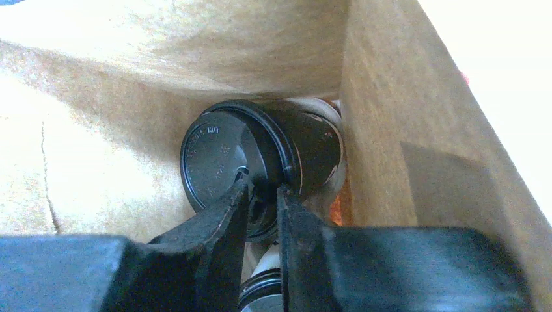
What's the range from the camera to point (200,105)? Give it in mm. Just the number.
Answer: 201
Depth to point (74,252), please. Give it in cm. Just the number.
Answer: 3.3
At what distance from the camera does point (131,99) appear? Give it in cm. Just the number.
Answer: 14.8
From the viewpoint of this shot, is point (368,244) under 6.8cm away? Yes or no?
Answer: yes
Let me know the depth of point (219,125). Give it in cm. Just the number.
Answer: 15.3
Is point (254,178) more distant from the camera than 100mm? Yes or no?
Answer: yes
